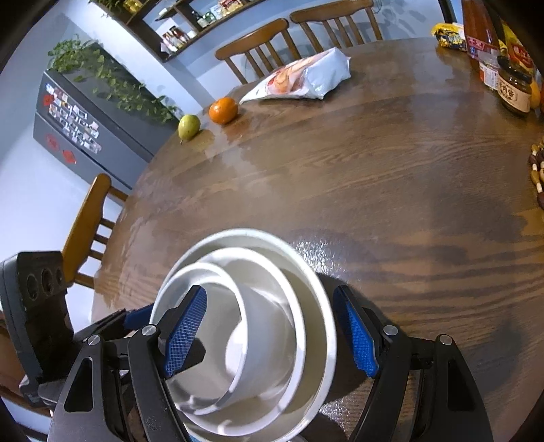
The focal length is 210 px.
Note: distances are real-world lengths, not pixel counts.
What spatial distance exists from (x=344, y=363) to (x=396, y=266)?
0.073 meters

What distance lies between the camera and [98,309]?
0.344 m

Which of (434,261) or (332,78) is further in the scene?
(332,78)

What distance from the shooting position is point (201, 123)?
478 millimetres

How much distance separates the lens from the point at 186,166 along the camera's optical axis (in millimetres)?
375

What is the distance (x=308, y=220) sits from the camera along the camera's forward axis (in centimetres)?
17.6

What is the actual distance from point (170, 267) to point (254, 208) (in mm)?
135

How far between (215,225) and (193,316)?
0.510 ft

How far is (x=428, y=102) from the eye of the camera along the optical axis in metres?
0.160

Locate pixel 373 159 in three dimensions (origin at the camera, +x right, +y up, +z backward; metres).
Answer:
(0.096, 0.067, -0.169)

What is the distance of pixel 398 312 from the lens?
0.108 m

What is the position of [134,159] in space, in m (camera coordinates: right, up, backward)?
(-0.850, 0.453, -1.057)

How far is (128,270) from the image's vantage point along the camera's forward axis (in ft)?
1.046

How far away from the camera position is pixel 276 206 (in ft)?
0.664

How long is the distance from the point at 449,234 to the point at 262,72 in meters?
1.209

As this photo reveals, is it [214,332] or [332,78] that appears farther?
[332,78]

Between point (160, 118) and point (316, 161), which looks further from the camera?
point (160, 118)

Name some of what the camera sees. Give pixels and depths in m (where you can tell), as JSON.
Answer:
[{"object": "dark fridge", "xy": [92, 119]}, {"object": "bag", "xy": [303, 80], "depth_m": 0.226}, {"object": "pear", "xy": [189, 126], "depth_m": 0.416}]
